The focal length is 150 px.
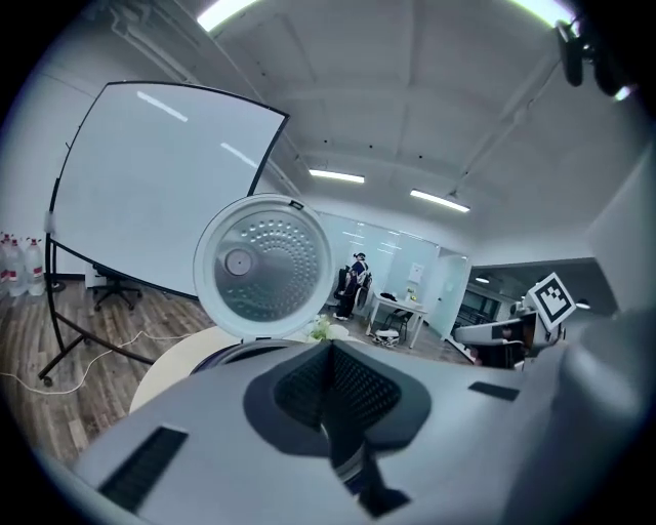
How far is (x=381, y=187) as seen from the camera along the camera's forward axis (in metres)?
3.891

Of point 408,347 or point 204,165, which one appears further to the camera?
point 408,347

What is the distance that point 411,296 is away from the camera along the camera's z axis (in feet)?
10.008

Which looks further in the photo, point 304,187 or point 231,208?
point 304,187

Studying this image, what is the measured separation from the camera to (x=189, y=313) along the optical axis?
149.3 centimetres

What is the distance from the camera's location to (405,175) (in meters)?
3.208

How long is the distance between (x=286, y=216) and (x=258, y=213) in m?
0.051

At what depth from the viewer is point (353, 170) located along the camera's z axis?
371.7cm

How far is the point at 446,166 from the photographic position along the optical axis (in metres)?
2.478

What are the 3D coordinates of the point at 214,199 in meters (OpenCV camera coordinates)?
(-0.431, -0.249, 0.489)

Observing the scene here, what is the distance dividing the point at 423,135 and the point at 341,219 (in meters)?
2.704

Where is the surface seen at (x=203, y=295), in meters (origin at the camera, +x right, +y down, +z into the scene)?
(-0.185, 0.047, 0.192)

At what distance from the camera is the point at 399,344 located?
257.6cm

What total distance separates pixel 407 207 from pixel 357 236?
157.9 centimetres

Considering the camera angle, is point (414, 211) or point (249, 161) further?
point (414, 211)

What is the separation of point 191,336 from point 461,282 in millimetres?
4927

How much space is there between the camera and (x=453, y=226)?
133.67 inches
